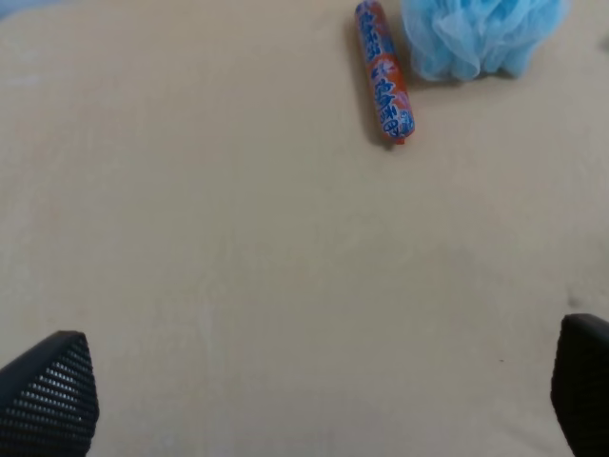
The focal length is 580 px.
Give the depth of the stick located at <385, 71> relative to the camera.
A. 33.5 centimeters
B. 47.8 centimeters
B
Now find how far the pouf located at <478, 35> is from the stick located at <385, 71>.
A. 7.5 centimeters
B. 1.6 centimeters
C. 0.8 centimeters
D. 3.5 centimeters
A
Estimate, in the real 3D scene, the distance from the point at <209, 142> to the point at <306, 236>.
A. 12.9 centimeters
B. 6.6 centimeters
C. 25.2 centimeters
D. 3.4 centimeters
A
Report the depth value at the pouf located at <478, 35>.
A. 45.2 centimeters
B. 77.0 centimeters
A
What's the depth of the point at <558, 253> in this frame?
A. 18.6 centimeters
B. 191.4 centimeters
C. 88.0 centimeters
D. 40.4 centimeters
D
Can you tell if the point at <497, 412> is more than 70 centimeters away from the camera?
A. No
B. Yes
A
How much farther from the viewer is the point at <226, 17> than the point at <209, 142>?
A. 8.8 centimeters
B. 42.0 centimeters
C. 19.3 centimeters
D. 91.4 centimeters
A
